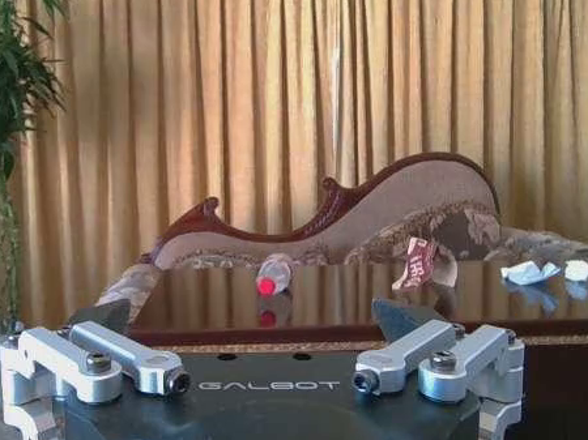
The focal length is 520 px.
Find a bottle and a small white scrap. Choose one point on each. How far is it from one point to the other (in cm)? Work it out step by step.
Bottle: pixel (275, 270), depth ≈ 101.5 cm
Small white scrap: pixel (525, 273), depth ≈ 102.4 cm
Difference in the image plane ≈ 50.5 cm
Depth difference = 102.4 − 101.5 = 0.9 cm
Distance = √(difference in the image plane² + depth difference²) = √(50.5² + 0.9²) = 50.5 cm
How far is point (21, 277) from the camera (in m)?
2.926
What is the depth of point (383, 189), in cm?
241.8
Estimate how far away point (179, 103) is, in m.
2.932
